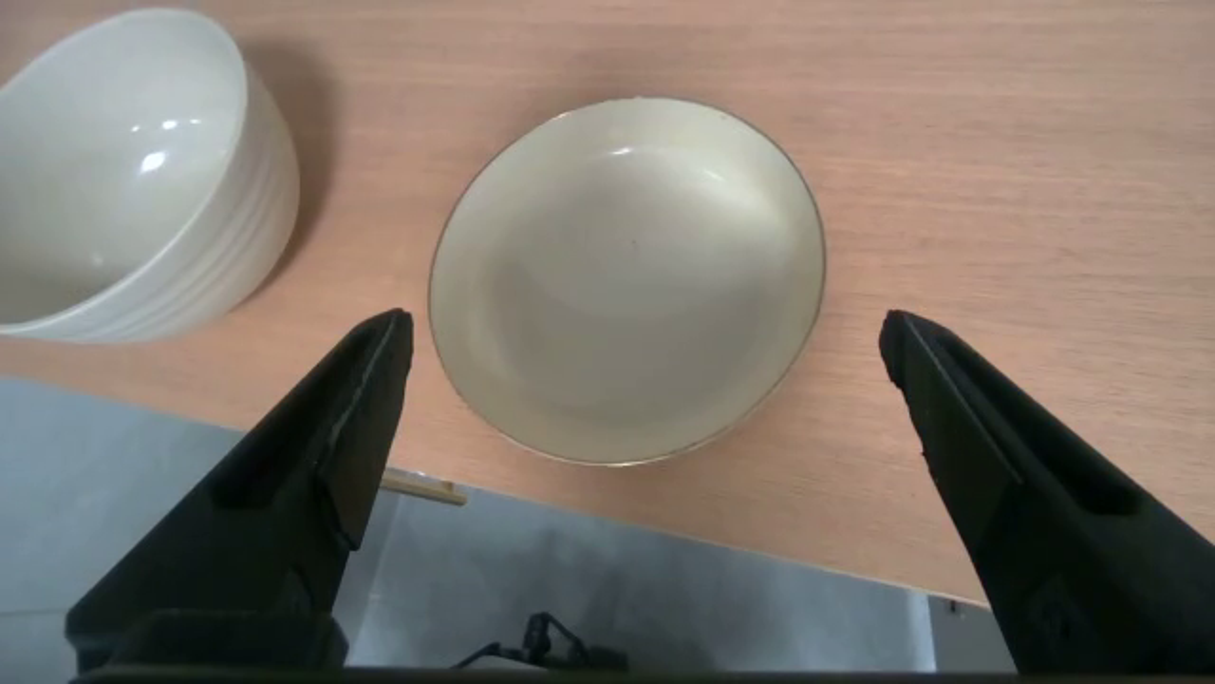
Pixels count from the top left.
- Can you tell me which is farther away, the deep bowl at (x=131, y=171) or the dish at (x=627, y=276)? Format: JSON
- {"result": "deep bowl"}
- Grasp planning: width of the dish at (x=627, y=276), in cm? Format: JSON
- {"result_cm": 14.0}
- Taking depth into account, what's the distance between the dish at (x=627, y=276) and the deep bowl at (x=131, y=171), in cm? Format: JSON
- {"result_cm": 25.2}
